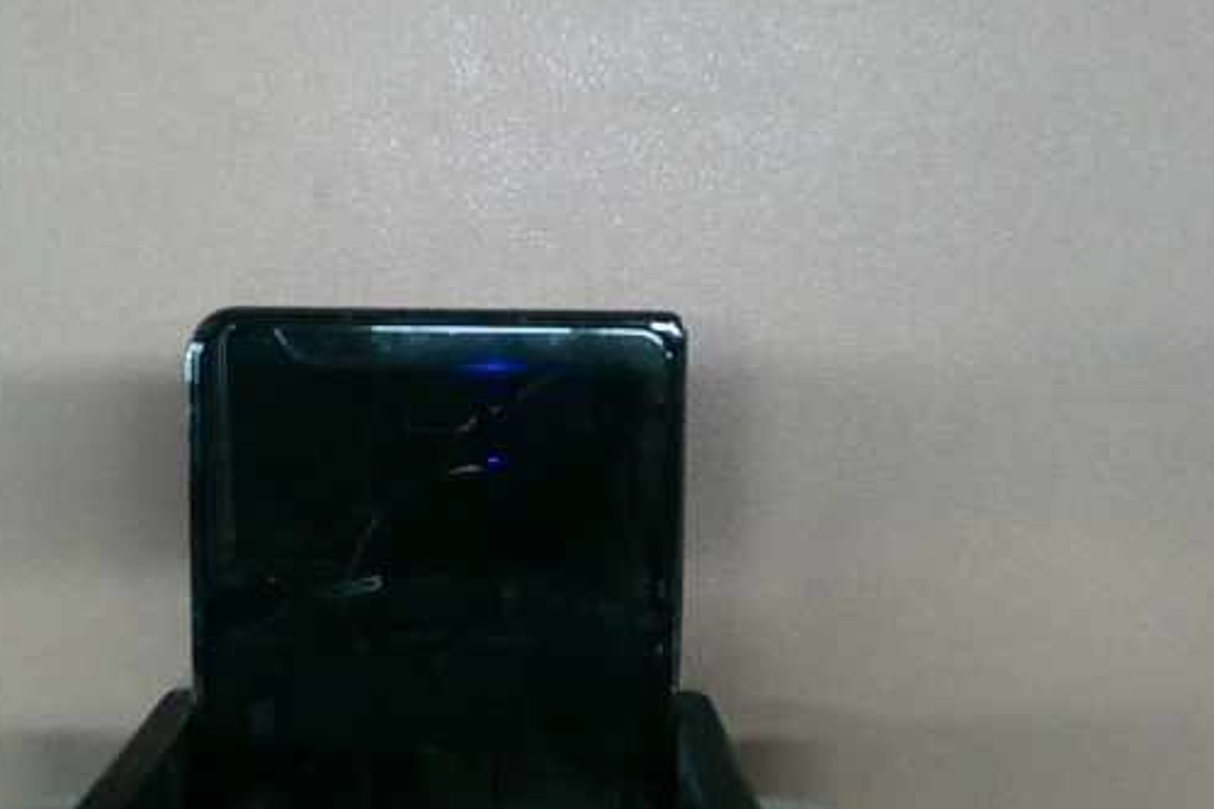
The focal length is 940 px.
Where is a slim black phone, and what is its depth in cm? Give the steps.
Position in the image: (435, 496)
Edge pixels: (195, 628), (678, 628)
Size in the image = 678 − 195 = 483 px
Actual size ≈ 6.8 cm
Depth = focal length × actual size ÷ size in the image = 940 × 6.8 ÷ 483 = 13.2 cm
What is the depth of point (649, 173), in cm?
13.7
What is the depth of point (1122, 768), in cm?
14.6
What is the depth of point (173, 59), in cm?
13.5
